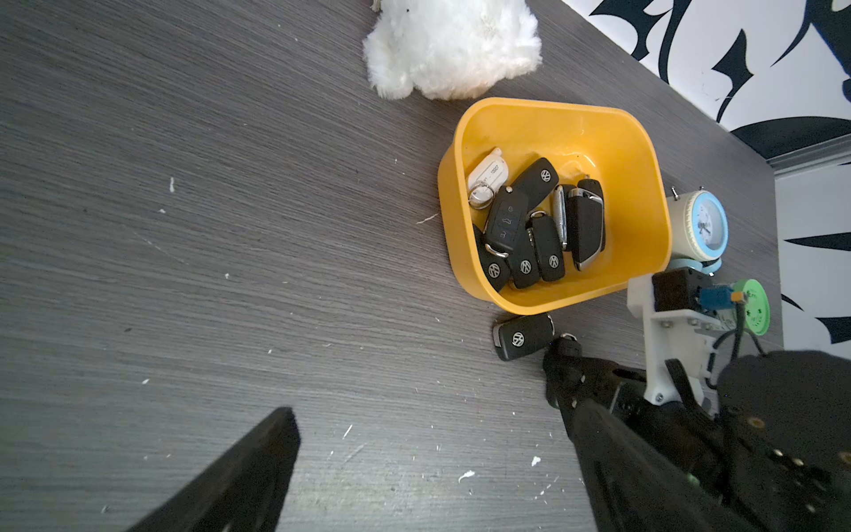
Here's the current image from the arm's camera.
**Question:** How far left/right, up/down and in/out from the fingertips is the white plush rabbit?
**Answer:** right: 0.009 metres; up: 0.120 metres; forward: 0.210 metres

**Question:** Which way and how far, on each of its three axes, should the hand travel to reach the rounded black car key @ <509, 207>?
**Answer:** right: 0.073 metres; up: 0.001 metres; forward: 0.207 metres

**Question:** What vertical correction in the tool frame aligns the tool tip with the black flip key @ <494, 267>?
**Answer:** down: 0.044 metres

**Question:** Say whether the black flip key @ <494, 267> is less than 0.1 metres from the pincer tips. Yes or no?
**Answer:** no

